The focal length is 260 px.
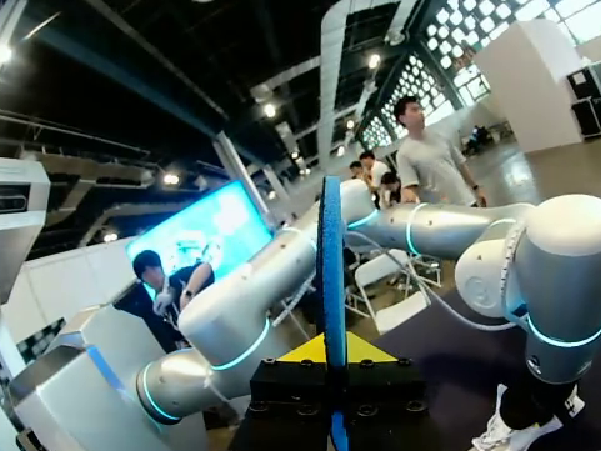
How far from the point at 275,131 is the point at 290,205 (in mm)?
2122

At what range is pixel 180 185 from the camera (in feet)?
20.33

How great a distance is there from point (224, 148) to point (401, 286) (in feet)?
16.90

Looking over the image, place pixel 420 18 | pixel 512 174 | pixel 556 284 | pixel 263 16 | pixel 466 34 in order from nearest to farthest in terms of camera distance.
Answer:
pixel 556 284, pixel 263 16, pixel 512 174, pixel 466 34, pixel 420 18

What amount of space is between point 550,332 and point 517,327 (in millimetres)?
574

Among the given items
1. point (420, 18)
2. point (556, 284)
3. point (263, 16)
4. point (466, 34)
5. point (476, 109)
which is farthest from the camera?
point (476, 109)

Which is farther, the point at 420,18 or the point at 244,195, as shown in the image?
the point at 420,18

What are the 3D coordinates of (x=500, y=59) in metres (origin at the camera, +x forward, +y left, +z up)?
(3.427, -3.916, 3.575)

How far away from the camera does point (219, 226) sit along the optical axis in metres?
1.89

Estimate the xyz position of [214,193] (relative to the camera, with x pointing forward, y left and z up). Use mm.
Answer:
(1904, 653, 245)

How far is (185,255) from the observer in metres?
1.80

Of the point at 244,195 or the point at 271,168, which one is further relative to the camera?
the point at 271,168

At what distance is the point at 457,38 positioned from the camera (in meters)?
4.36

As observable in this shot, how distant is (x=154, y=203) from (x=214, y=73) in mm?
3413

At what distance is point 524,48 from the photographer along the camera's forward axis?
266.7cm

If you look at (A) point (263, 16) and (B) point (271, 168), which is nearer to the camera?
(A) point (263, 16)

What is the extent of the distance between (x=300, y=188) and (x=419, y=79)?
4.71 metres

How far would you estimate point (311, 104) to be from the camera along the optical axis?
22.102ft

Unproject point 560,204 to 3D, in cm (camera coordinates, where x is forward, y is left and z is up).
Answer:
(14.0, -21.6, 2.2)

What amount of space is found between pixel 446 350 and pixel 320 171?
672.2cm

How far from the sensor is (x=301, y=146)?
287.55 inches

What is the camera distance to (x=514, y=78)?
3.37 meters

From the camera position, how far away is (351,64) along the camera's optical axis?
5796 millimetres
